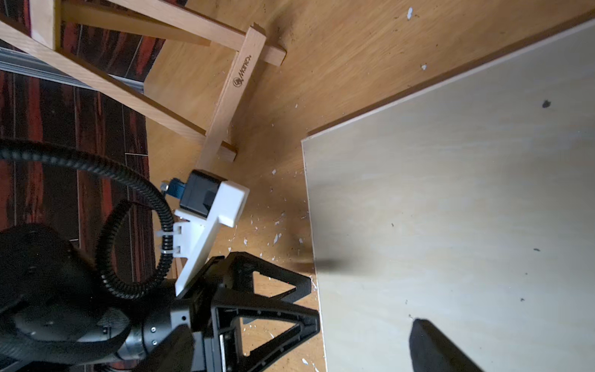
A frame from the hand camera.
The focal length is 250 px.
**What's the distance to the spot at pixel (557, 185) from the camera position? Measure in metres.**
0.145 m

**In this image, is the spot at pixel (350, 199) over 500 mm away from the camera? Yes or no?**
no

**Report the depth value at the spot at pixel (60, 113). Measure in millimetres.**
683 mm

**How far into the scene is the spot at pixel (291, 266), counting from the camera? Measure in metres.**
0.303 m

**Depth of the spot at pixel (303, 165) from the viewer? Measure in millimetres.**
290 mm

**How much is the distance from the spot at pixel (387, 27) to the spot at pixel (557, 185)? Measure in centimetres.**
16.4 cm

